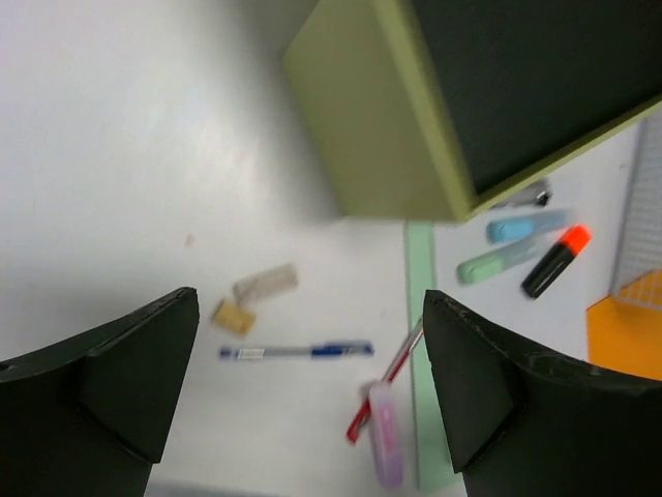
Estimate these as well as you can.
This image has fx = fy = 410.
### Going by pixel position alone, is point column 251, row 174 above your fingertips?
Yes.

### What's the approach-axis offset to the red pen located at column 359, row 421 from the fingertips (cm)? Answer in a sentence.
The red pen located at column 359, row 421 lies ahead of the gripper tips, along the gripper axis, by 4.5 cm.

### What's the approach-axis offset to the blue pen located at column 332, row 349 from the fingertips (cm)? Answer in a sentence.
The blue pen located at column 332, row 349 lies ahead of the gripper tips, along the gripper axis, by 9.4 cm.

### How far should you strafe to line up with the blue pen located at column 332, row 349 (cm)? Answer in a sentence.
Lining my fingers up with the blue pen located at column 332, row 349 takes a sideways move of 1.4 cm right.

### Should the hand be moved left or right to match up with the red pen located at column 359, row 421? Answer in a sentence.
Compared with the jaws, the red pen located at column 359, row 421 is off to the right.

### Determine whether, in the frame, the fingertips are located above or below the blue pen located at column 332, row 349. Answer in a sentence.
The fingertips appear above the blue pen located at column 332, row 349 in the frame.

